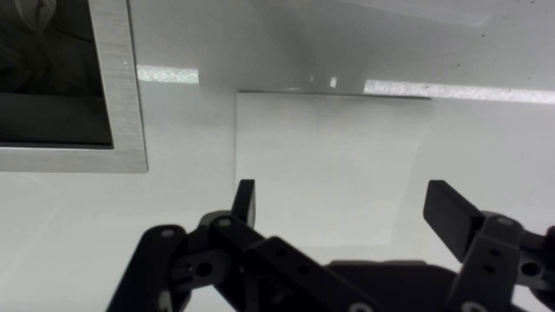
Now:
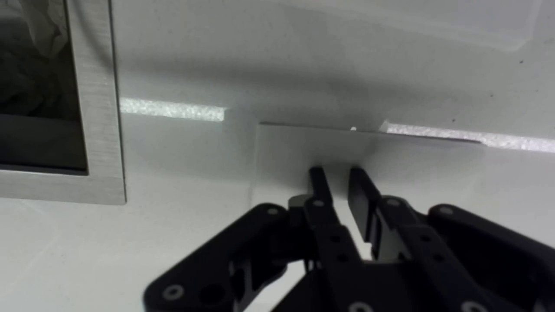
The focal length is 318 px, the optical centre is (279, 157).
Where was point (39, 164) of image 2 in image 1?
[67, 140]
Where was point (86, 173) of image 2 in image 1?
[112, 147]
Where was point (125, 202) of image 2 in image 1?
[146, 170]
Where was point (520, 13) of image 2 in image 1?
out of view
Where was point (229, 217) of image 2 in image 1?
[238, 179]
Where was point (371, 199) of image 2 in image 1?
on the gripper
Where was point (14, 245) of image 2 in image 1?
[48, 213]
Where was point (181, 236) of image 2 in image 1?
[196, 197]
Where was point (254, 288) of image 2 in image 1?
on the gripper
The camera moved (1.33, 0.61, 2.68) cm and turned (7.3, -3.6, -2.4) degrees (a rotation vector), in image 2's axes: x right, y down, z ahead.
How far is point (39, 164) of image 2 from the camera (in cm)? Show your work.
In image 1: (67, 140)
Lens distortion: small
Corrected for the turn = (67, 140) rotated by (-7.3, 3.6, 2.4) degrees = (95, 172)
Parallax in x = 95 - 39 = 56 px
Pixels from centre = 95 - 279 = -184 px
Depth = (focal length * move right - pixels from centre * move ahead) / parallax = (318 * 1.33 - (-184) * 2.68) / 56 = (422.94 - (-493.12)) / 56 = 916.06 / 56 = 16.4 cm
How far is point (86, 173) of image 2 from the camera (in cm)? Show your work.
In image 1: (112, 147)
Lens distortion: small
Corrected for the turn = (112, 147) rotated by (-7.3, 3.6, 2.4) degrees = (136, 181)
Parallax in x = 136 - 86 = 50 px
Pixels from centre = 136 - 279 = -143 px
Depth = (focal length * move right - pixels from centre * move ahead) / parallax = (318 * 1.33 - (-143) * 2.68) / 50 = (422.94 - (-383.24)) / 50 = 806.18 / 50 = 16.1 cm
